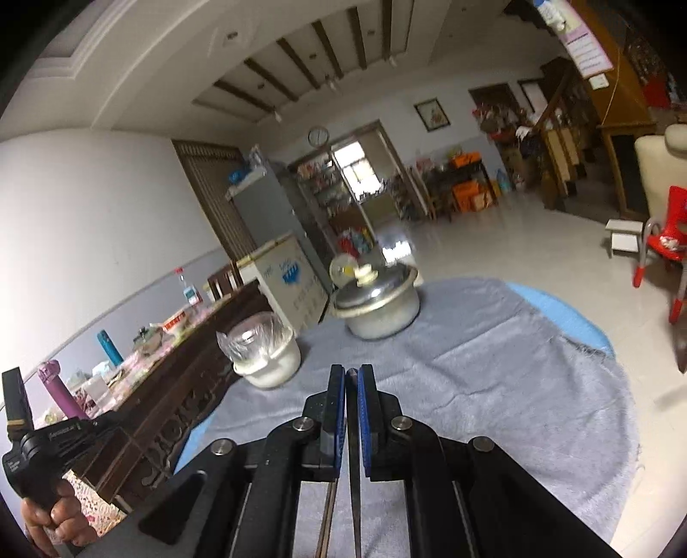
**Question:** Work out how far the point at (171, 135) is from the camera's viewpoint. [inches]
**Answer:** 80.8 in.

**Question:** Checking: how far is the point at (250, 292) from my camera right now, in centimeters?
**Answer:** 101.7 cm.

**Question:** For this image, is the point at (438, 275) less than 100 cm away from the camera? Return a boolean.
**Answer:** False

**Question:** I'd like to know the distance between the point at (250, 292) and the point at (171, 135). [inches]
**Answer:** 105.6 in.

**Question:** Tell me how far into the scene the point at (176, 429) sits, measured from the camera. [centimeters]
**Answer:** 50.8 cm.

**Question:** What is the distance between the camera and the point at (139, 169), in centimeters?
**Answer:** 156.9 cm.

